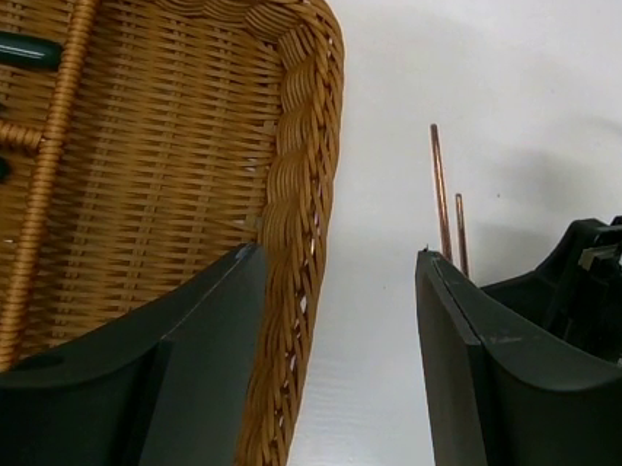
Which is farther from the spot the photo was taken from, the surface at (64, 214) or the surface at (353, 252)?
The surface at (353, 252) is more distant.
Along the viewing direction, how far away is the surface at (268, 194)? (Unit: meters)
Its depth is about 0.327 meters.
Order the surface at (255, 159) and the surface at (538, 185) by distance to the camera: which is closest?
It looks like the surface at (255, 159) is nearer.
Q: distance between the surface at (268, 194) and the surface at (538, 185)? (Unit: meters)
~0.214 meters
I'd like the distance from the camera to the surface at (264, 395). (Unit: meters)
Looks like 0.286 meters.
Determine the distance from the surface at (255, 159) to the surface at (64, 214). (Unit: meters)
Approximately 0.103 meters.
